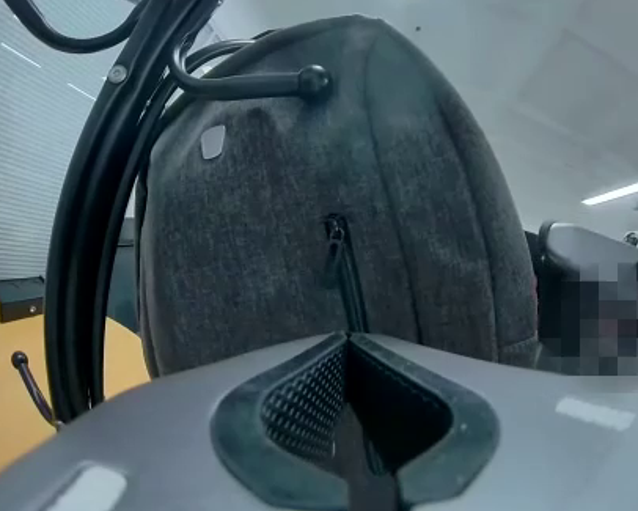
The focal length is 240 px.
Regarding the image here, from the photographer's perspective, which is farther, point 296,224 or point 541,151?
point 541,151

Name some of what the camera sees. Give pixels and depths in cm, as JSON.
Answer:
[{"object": "backpack", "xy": [341, 172], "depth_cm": 11.6}]

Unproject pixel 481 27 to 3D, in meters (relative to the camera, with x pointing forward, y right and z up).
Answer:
(1.273, 1.475, 2.070)

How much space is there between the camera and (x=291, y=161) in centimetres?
12.2

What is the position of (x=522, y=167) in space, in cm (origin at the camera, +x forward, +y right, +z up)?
(267.0, 306.8, 125.5)

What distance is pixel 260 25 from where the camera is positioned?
1.306 metres

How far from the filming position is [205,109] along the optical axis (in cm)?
13.8

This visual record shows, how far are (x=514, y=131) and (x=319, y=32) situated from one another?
12.663 feet

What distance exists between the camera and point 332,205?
11.8 cm

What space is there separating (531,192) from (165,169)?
433.7 centimetres

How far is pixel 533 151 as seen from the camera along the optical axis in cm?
245.7

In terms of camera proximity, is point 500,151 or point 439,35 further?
point 500,151

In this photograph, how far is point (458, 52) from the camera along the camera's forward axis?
1.662 m

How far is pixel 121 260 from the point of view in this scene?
1.038m

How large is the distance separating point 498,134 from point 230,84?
12.774 feet

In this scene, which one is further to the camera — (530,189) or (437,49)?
(530,189)

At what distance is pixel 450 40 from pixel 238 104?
9.210 feet

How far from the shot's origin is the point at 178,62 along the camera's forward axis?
4.28 inches
